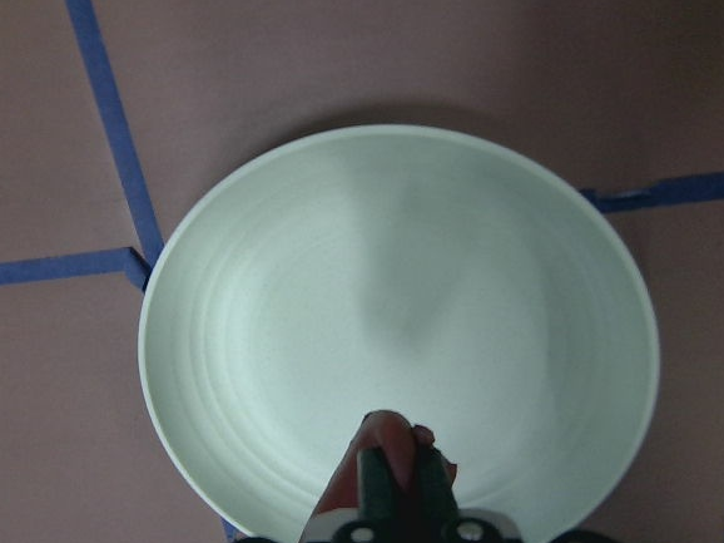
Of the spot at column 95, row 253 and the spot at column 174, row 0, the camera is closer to the spot at column 174, row 0.
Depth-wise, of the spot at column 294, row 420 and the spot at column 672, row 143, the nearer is the spot at column 672, row 143.
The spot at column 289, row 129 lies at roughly 25.1 cm from the camera.
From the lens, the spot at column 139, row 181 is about 26.4 cm away.
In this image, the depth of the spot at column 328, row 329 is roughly 27.0 cm.
